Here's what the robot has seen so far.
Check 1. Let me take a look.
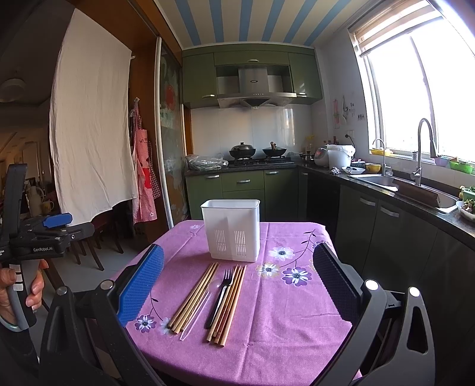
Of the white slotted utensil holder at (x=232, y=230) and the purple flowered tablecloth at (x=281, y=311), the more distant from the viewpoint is the white slotted utensil holder.
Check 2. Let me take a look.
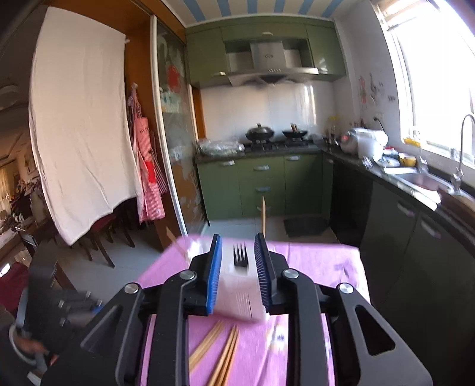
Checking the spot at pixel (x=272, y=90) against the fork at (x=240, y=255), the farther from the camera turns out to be the spot at pixel (x=272, y=90).
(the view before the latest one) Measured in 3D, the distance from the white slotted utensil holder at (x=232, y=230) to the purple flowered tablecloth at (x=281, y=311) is 232 millimetres.
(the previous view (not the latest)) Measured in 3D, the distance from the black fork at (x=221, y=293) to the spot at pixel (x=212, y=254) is 154 millimetres.
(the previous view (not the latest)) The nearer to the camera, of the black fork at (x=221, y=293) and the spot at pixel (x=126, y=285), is the spot at pixel (x=126, y=285).
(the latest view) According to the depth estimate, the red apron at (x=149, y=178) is 1232 millimetres from the camera.
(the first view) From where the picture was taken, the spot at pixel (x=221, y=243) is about 476 millimetres away.
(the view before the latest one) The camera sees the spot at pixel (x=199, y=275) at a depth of 430 millimetres.
